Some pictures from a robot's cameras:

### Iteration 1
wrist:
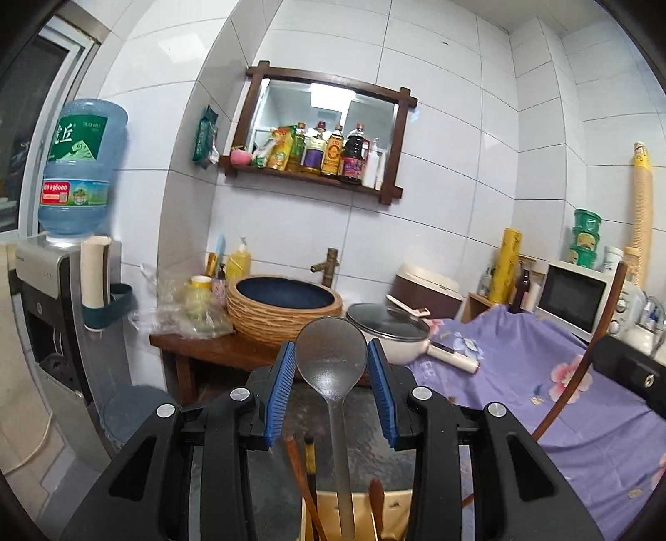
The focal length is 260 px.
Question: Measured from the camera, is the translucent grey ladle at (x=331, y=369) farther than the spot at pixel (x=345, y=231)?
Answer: nope

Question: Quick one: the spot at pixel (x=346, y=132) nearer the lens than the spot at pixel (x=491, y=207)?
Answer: yep

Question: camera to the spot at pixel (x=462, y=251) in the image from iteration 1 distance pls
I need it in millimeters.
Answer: 1140 millimeters

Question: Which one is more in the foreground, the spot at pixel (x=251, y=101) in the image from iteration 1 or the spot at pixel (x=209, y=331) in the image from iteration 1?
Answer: the spot at pixel (x=209, y=331) in the image from iteration 1


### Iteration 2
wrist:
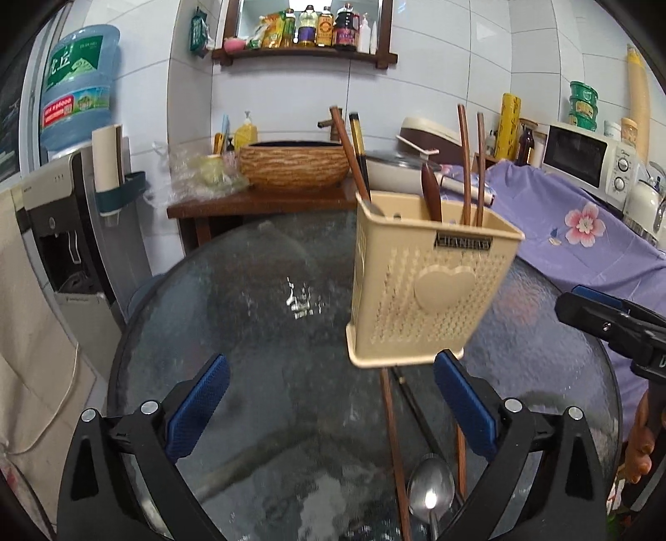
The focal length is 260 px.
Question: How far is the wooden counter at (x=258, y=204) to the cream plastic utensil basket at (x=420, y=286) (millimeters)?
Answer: 591 millimeters

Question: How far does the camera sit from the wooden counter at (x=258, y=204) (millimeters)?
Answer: 666 millimeters


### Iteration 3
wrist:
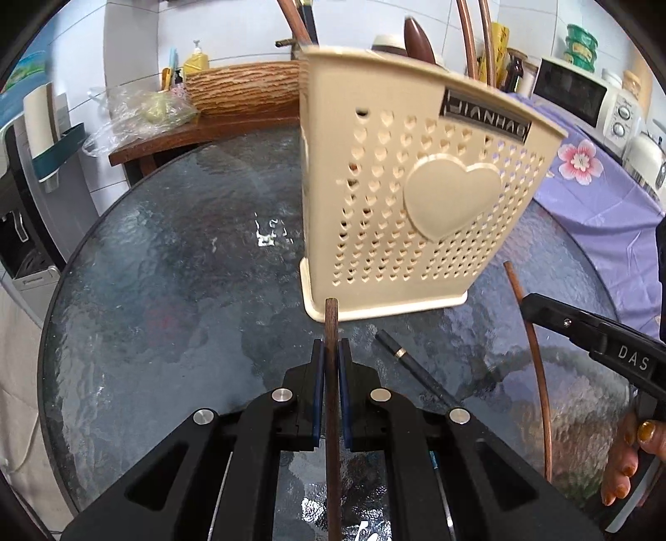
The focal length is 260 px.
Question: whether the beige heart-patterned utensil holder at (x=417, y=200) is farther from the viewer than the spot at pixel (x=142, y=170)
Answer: nope

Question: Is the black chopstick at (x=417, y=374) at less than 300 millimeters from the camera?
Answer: yep

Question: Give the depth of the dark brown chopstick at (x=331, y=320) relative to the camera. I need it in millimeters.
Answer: 127 millimeters

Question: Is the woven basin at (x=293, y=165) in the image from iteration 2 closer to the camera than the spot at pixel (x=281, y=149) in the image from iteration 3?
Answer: nope

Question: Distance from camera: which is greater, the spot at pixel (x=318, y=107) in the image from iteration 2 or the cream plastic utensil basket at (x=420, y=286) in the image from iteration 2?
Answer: the spot at pixel (x=318, y=107) in the image from iteration 2


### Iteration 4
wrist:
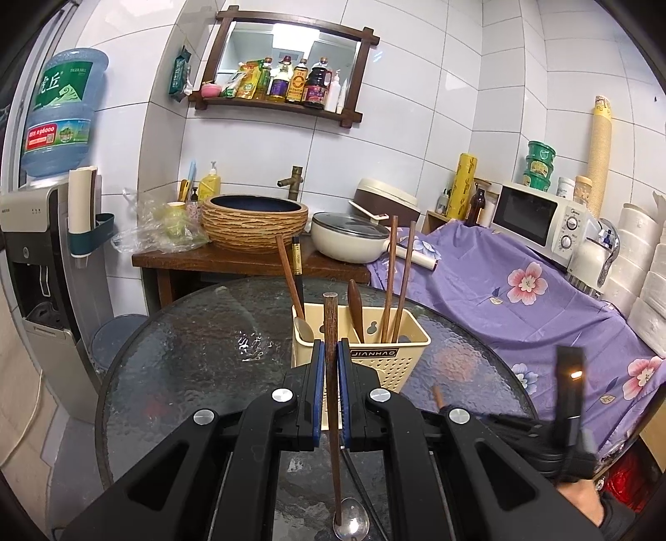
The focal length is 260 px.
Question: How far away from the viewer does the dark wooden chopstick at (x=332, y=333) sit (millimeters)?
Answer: 118 millimeters


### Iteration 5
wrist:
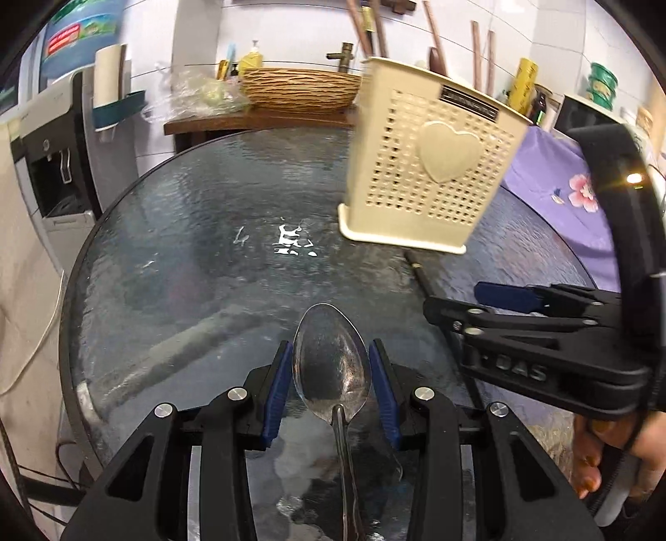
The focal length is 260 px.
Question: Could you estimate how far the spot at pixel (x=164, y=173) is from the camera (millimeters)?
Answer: 287 millimeters


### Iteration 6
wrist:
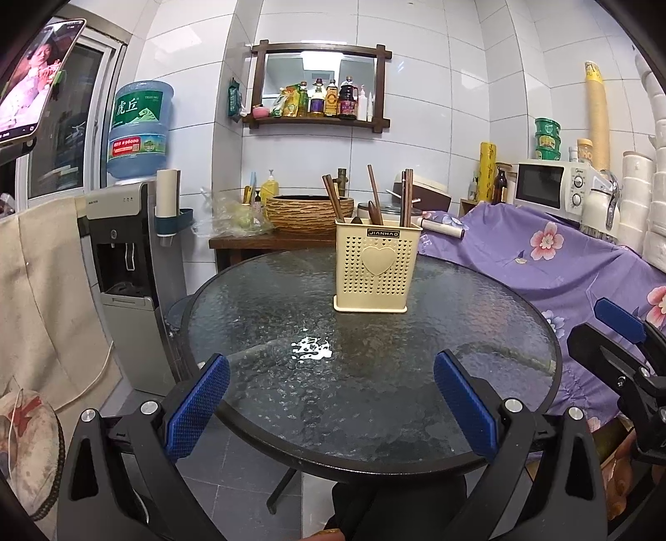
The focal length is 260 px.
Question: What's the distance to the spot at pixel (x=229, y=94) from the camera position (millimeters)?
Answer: 842 millimeters

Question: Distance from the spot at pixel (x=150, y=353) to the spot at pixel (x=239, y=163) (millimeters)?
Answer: 1029 millimeters

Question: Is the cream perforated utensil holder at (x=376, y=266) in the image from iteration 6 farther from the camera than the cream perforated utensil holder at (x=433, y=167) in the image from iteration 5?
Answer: yep

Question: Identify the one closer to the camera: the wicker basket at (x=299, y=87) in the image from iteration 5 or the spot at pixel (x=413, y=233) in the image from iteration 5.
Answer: the spot at pixel (x=413, y=233) in the image from iteration 5

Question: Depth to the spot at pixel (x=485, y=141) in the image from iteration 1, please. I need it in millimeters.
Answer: 1016 millimeters

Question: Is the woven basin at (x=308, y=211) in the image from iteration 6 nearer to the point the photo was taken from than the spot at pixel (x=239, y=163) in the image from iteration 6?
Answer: yep

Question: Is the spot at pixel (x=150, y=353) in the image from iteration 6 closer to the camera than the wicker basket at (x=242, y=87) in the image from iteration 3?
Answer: nope

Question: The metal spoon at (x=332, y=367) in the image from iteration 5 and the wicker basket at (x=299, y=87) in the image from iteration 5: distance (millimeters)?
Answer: 713 millimeters

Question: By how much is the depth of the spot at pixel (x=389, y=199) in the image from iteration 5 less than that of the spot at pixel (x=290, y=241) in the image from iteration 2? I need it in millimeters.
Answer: 277 millimeters

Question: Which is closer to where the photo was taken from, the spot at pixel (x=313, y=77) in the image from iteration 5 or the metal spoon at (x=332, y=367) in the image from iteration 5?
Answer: the metal spoon at (x=332, y=367) in the image from iteration 5

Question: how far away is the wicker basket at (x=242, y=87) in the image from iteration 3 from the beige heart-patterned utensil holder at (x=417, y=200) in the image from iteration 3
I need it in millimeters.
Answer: 594 millimeters

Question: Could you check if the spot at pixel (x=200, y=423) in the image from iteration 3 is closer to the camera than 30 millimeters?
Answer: nope

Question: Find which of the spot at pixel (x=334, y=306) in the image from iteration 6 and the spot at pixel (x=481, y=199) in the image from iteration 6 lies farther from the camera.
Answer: the spot at pixel (x=481, y=199) in the image from iteration 6

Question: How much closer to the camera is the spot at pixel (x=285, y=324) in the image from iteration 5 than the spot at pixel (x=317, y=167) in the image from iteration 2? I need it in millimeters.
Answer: 515 millimeters

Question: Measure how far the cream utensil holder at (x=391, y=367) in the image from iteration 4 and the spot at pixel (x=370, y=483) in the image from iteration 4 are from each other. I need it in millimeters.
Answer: 151 millimeters

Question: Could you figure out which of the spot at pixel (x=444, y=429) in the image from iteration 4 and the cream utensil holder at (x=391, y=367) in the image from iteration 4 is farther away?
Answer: the cream utensil holder at (x=391, y=367) in the image from iteration 4

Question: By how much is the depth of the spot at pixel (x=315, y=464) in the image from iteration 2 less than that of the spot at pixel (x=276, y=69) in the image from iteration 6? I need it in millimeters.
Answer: 877 millimeters

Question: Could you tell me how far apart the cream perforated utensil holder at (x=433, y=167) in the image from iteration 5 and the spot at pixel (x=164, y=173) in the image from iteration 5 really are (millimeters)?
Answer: 347 millimeters

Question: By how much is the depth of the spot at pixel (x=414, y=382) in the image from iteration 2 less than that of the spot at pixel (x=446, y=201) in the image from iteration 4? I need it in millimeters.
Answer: 999 millimeters

